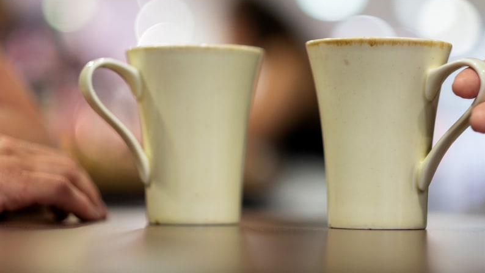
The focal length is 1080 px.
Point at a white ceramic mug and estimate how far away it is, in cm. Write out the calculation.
Pixel: (383, 125)
Edge pixels: (372, 228), (394, 39)
Size in the image = √((394 - 372)² + (228 - 39)²) = 190 px
Actual size ≈ 11.1 cm
Distance = focal length × actual size / size in the image = 1080 × 11.1 / 190 = 63.1 cm
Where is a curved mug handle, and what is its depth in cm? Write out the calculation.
Pixel: (462, 121)
Edge pixels: (420, 190), (474, 58)
Size in the image = √((474 - 420)² + (190 - 58)²) = 143 px
Actual size ≈ 8.1 cm
Distance = focal length × actual size / size in the image = 1080 × 8.1 / 143 = 61.2 cm
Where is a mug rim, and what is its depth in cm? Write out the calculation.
Pixel: (377, 41)
Edge pixels: (306, 41), (451, 44)
Size in the image = √((451 - 306)² + (44 - 41)²) = 145 px
Actual size ≈ 8.4 cm
Distance = focal length × actual size / size in the image = 1080 × 8.4 / 145 = 62.6 cm
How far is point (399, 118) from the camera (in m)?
0.635
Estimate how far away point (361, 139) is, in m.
0.638
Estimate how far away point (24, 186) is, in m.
0.698
